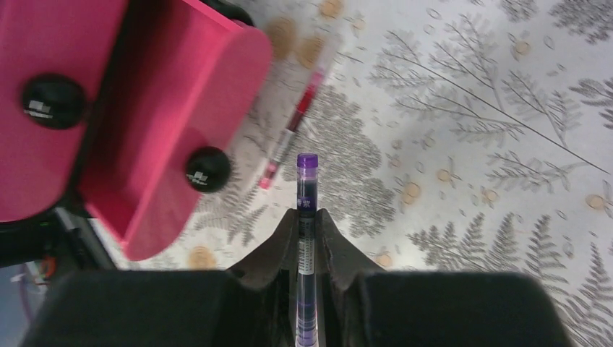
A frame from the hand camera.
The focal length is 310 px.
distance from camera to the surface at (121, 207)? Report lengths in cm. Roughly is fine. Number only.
25
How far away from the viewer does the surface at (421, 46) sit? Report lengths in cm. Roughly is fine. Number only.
23
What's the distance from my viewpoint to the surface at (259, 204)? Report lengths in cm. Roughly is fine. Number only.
30
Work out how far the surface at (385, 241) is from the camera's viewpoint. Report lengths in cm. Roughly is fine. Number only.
25
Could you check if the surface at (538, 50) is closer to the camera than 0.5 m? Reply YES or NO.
YES
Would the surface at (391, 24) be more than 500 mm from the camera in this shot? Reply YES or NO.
NO
